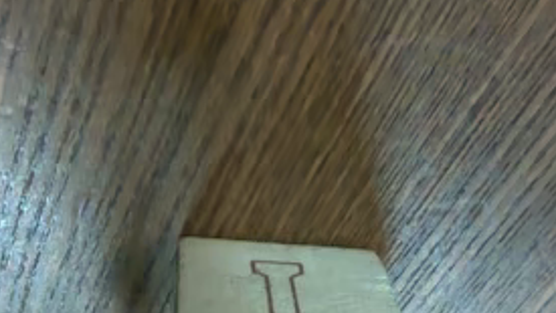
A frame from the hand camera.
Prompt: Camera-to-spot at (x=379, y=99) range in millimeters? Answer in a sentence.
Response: It's roughly 88 mm from the lens.

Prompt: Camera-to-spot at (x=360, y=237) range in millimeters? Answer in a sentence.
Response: It's roughly 100 mm from the lens.

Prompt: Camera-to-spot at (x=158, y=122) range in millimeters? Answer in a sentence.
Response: It's roughly 87 mm from the lens.

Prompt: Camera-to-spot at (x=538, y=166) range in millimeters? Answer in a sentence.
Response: It's roughly 96 mm from the lens.

